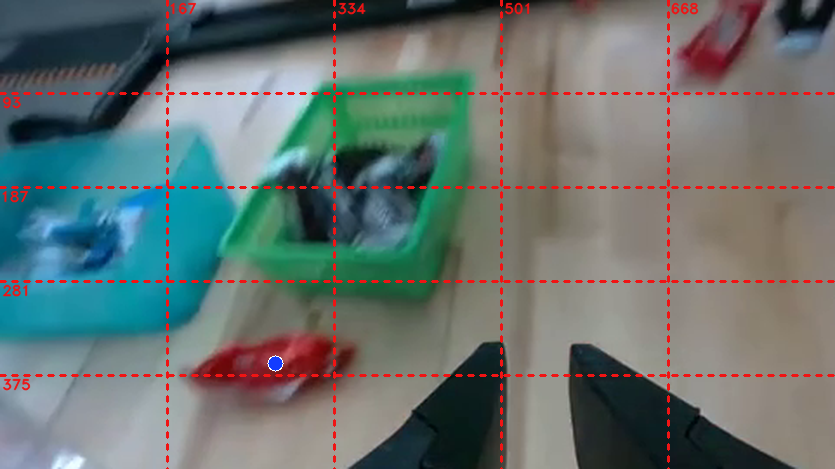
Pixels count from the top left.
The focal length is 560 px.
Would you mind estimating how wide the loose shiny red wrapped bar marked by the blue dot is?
A grasp on the loose shiny red wrapped bar marked by the blue dot requires a jaw opening of about 1.3 inches.
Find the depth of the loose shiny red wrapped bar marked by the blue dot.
From the viewpoint of this photo, the loose shiny red wrapped bar marked by the blue dot is 11.3 inches away.
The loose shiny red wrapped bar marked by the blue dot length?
The longest visible dimension of the loose shiny red wrapped bar marked by the blue dot is 3.2 inches.
